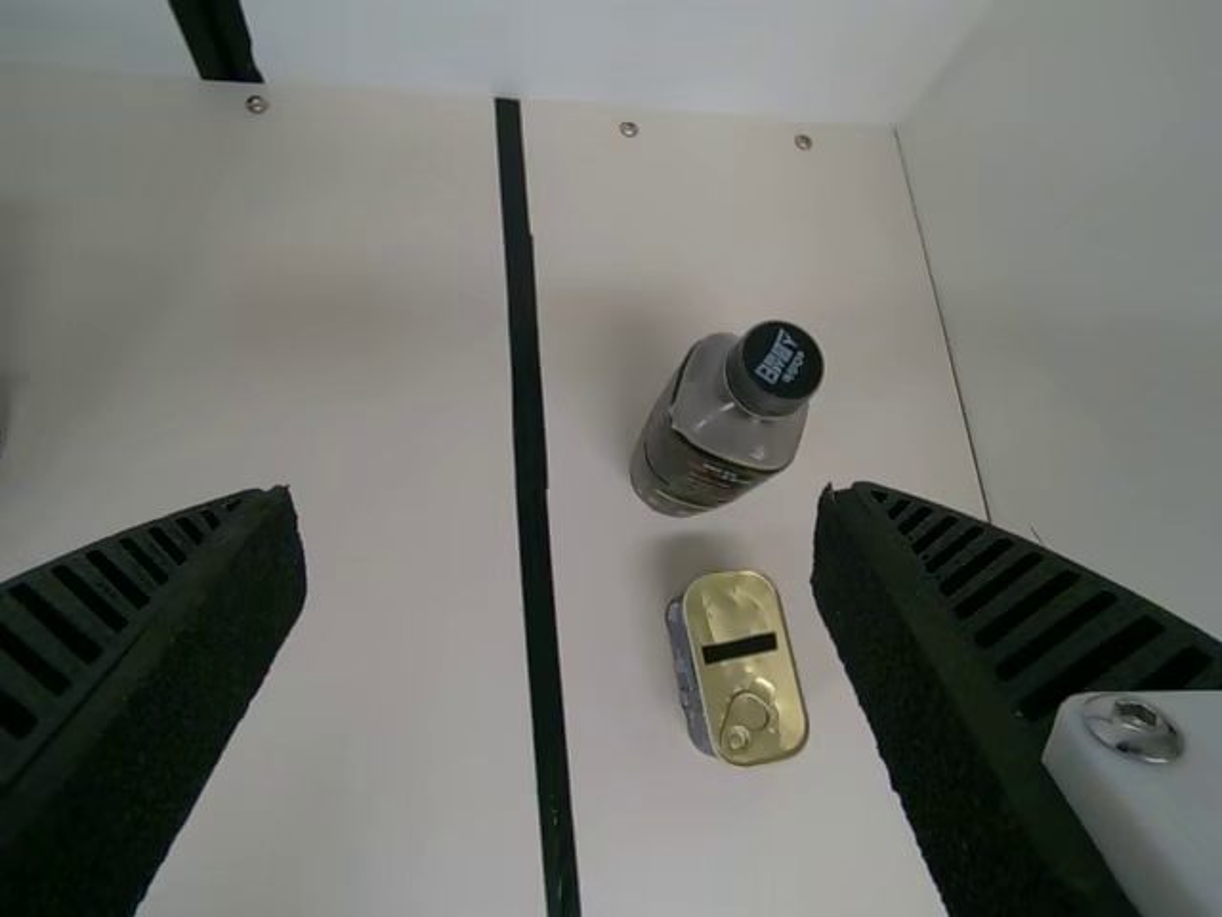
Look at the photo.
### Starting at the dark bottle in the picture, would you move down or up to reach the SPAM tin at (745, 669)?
down

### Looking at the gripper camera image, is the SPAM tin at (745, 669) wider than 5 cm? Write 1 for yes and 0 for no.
1

